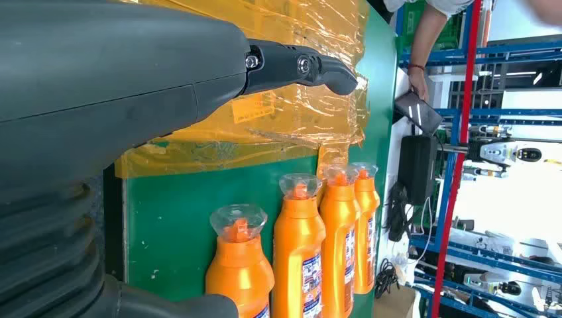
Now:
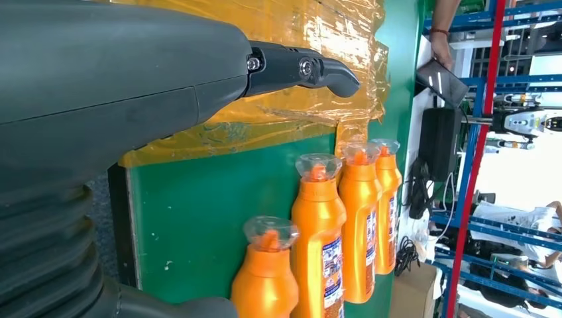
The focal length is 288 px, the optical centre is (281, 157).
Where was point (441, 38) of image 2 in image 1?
[418, 72]
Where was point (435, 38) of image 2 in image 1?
[412, 72]
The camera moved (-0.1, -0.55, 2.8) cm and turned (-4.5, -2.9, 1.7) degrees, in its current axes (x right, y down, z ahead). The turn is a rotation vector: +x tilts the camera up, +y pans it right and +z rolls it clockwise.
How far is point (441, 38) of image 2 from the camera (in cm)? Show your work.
Same point in image 1: (418, 72)
Lens distortion: small
With the camera's turn undone = (418, 72) rotated by (4.5, 2.9, -1.7) degrees = (437, 40)
Parallax in x = 437 - 441 = -4 px, too small to triangulate
Estimated depth: about 89.1 cm
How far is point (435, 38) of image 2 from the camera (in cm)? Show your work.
Same point in image 1: (412, 72)
Lens distortion: small
With the camera's turn undone = (412, 72) rotated by (4.5, 2.9, -1.7) degrees = (431, 40)
Parallax in x = 431 - 435 = -4 px, too small to triangulate
Estimated depth: about 89.1 cm
